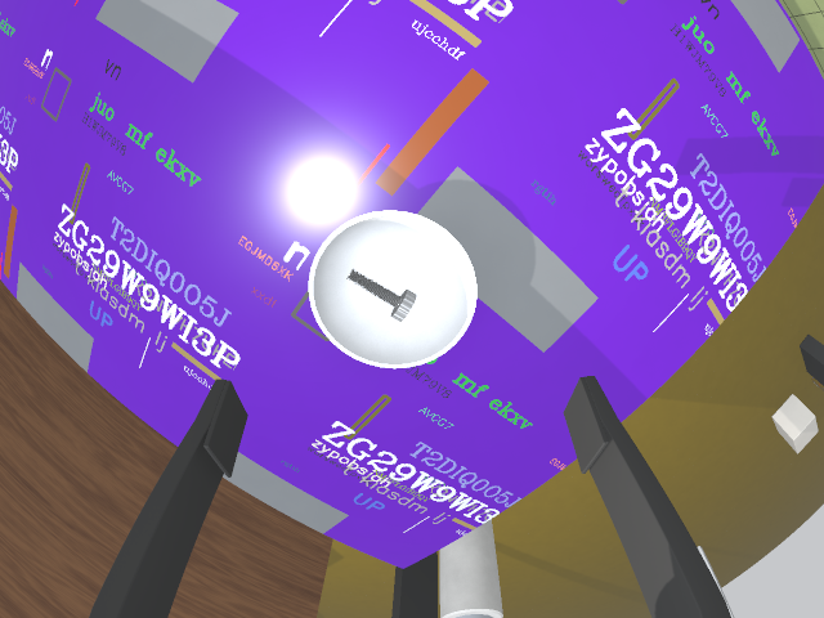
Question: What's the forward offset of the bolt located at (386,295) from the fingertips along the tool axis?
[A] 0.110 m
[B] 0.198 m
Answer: [A]

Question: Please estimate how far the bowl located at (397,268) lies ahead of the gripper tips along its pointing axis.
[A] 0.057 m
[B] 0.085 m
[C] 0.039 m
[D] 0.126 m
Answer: [D]

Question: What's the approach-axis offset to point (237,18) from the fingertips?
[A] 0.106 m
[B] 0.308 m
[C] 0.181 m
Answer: [C]

